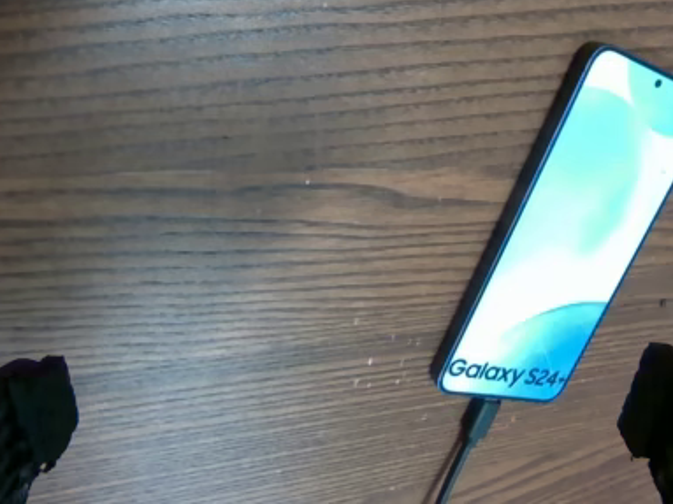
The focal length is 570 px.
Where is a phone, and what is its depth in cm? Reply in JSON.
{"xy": [631, 115], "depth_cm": 22.7}
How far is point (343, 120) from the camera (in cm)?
19.5
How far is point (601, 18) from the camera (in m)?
0.22
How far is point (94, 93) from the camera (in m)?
0.17
